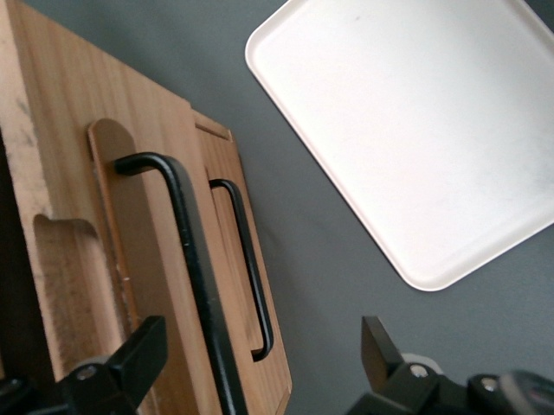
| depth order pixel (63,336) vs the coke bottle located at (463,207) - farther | Not found |
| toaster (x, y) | Not in this picture |
| the similar black handle located at (247,259) camera distance | 31.3 cm |
